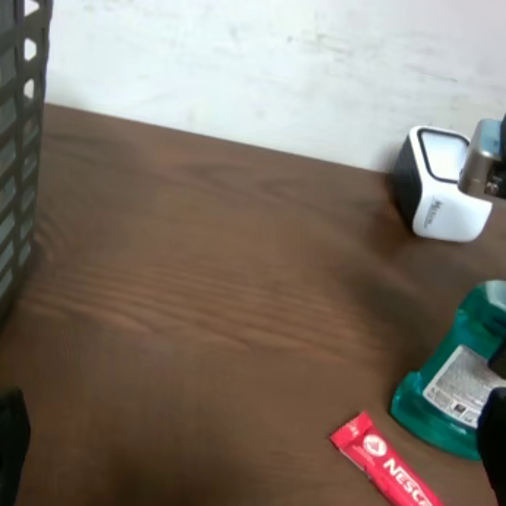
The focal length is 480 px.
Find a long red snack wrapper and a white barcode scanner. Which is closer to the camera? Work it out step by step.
Long red snack wrapper: pixel (359, 440), depth ~ 31.0 cm
White barcode scanner: pixel (443, 214), depth ~ 52.7 cm
Compare the depths: 31.0 < 52.7
Answer: long red snack wrapper
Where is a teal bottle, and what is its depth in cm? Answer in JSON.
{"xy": [440, 397], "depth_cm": 30.1}
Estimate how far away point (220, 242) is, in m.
0.455
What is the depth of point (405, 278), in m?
0.474
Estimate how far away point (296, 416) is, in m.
0.323
